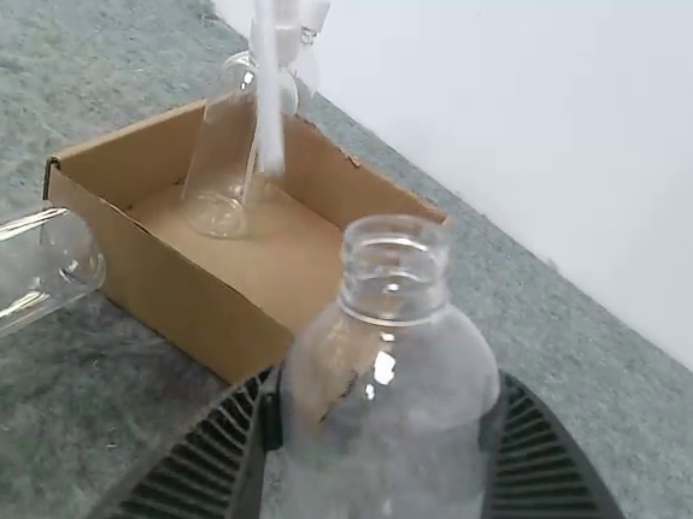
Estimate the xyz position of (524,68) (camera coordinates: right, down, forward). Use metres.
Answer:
(0.135, -0.145, 0.414)

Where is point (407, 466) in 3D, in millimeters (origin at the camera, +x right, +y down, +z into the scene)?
(12, 41, 106)

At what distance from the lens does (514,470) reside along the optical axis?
0.094m

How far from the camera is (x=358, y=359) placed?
0.350 feet

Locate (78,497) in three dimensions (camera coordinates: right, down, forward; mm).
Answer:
(-93, 83, 188)

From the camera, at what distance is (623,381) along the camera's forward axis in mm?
378

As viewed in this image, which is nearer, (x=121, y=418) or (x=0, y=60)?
(x=121, y=418)

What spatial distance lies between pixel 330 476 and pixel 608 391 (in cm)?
31.1

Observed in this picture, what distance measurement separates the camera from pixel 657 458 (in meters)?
0.332

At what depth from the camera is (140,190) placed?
0.981 feet

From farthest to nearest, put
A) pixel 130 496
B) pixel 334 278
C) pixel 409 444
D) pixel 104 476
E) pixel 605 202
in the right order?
1. pixel 605 202
2. pixel 334 278
3. pixel 104 476
4. pixel 409 444
5. pixel 130 496

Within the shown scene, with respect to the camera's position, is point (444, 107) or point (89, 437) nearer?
point (89, 437)

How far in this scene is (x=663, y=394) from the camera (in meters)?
0.387

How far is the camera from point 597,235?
0.429 m

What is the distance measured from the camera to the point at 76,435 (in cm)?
20.3

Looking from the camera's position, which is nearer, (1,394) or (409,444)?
(409,444)

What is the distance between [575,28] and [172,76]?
0.971 feet

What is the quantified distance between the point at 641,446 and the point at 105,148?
34.8 centimetres

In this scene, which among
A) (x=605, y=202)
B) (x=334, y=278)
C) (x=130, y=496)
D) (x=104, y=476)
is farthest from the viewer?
(x=605, y=202)

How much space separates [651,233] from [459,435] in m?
0.369

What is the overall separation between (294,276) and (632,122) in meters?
0.268

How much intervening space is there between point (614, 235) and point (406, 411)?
0.378 metres

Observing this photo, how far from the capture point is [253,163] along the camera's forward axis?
1.023ft
